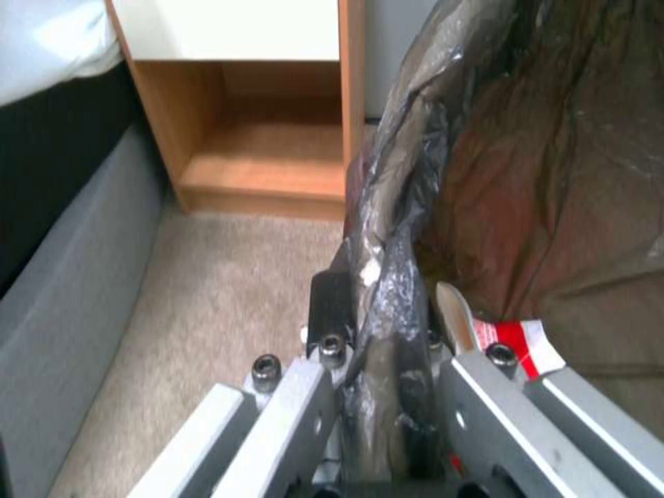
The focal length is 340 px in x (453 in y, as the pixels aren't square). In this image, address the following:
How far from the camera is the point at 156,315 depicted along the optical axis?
66.6 cm

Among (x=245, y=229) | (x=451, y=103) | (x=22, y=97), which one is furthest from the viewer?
(x=245, y=229)

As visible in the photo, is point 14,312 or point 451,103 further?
point 14,312

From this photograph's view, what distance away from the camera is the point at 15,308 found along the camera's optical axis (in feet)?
1.479

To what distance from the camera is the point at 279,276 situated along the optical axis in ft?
2.316

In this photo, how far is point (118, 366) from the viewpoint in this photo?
1.998 feet

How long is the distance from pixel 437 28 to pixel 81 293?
0.615 meters

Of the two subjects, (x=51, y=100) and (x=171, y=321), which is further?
(x=171, y=321)

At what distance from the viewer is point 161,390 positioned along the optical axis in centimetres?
58.3

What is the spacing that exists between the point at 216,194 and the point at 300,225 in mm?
202

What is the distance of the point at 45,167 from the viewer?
1.611 feet

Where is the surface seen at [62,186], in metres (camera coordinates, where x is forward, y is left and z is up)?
(0.529, 0.427, 0.077)

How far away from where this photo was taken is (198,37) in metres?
0.556

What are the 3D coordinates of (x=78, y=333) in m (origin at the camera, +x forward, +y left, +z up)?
(0.534, 0.406, -0.099)

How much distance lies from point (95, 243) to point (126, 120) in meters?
0.202

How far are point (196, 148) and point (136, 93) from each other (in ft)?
0.537

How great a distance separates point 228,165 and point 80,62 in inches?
12.62

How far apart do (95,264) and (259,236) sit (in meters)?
0.313

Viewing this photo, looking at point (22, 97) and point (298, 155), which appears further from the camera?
point (298, 155)

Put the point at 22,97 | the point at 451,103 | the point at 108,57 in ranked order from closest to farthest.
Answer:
1. the point at 451,103
2. the point at 22,97
3. the point at 108,57

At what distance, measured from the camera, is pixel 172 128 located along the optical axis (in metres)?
0.732

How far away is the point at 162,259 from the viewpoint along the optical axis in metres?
0.740

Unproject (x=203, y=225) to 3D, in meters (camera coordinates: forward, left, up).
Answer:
(0.789, 0.300, 0.044)
